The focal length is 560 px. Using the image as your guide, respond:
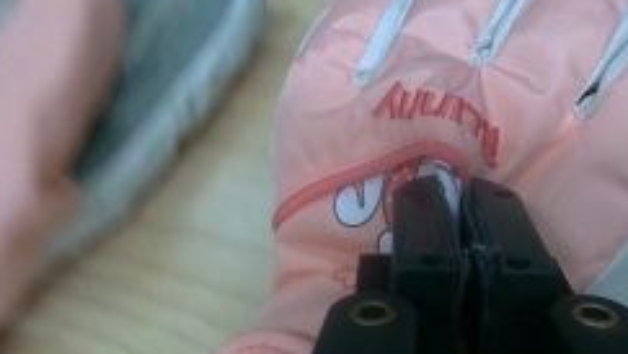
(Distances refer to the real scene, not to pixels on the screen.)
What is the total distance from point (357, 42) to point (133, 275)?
9.8 cm

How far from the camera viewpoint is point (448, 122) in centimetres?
10.9

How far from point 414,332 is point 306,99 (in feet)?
0.25

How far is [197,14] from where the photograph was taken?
19.3 cm

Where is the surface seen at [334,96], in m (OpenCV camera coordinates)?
(0.005, -0.018, 0.129)

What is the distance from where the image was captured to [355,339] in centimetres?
6.6

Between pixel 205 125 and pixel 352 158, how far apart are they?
9.6 cm

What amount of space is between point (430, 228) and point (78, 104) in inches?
4.38

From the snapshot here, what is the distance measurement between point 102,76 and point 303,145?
7.1cm

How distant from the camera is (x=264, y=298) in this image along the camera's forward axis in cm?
16.6

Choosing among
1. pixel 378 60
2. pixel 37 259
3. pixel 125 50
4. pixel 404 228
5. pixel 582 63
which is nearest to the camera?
pixel 404 228

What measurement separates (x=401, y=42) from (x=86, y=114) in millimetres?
89

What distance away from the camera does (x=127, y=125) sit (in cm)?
17.5

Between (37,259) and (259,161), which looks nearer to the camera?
(37,259)

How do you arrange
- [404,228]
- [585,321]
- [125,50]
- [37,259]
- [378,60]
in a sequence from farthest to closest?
[125,50]
[37,259]
[378,60]
[404,228]
[585,321]

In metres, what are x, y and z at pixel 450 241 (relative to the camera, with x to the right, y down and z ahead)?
(0.021, 0.010, 0.083)

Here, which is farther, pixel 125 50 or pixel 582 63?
pixel 125 50

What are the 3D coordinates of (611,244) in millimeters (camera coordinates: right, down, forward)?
(54, 12, 95)

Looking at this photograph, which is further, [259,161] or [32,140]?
[259,161]

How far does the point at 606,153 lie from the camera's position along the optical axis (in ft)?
0.32

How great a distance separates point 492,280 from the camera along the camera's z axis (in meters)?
0.07

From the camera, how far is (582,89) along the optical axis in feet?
0.35

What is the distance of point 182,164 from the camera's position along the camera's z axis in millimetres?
194
